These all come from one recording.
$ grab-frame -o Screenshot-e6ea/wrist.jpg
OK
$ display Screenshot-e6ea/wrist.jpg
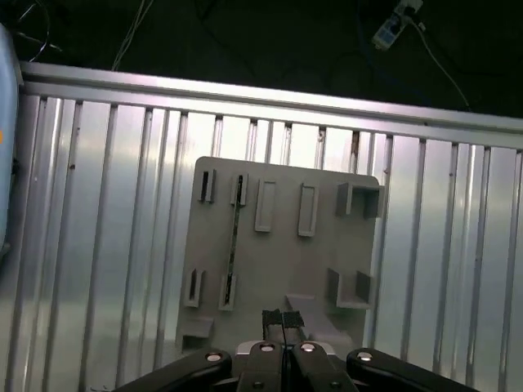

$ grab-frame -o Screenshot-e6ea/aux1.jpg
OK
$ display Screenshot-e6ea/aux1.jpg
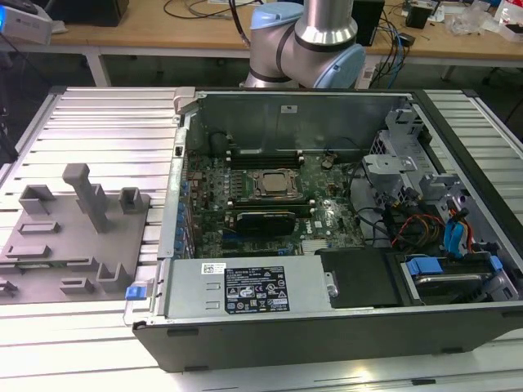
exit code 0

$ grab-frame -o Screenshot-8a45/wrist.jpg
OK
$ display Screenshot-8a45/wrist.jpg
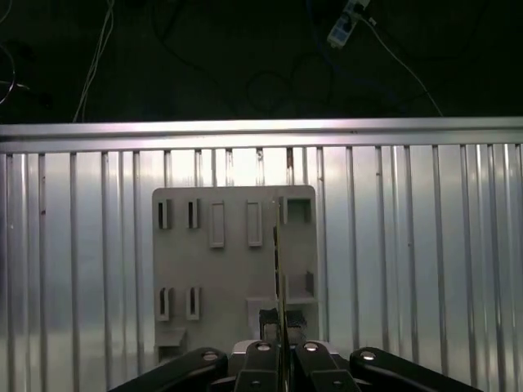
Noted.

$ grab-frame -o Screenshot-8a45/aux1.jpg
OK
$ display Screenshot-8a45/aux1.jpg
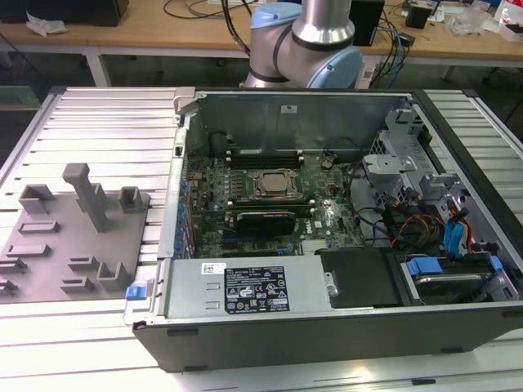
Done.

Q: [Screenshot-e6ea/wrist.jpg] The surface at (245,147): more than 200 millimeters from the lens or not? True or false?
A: true
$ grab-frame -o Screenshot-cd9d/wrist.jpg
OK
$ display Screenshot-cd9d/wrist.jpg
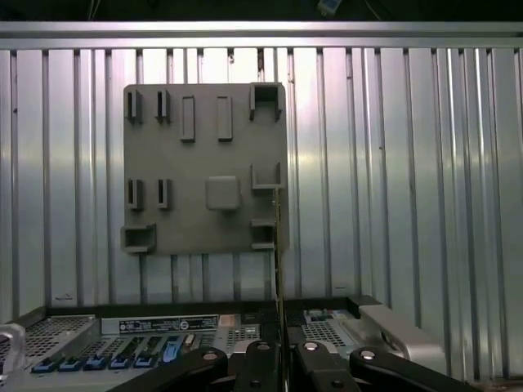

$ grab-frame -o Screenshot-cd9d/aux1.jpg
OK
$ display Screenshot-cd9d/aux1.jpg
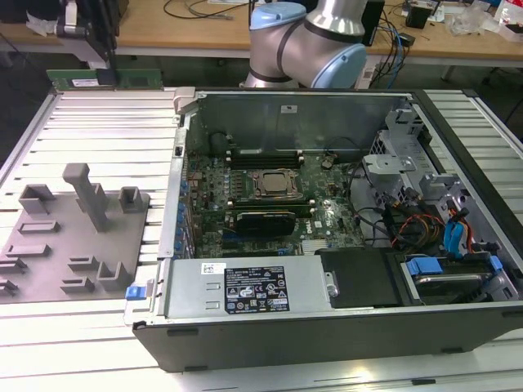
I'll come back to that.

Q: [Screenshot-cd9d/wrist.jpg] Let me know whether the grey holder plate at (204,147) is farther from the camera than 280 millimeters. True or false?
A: true
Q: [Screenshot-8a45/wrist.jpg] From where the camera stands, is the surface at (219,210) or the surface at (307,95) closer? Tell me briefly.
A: Closer: the surface at (219,210)
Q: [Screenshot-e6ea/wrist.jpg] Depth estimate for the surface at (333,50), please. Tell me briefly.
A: 1222 millimeters.
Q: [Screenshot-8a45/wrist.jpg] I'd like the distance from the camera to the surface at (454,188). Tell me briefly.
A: It's roughly 435 millimeters from the lens.
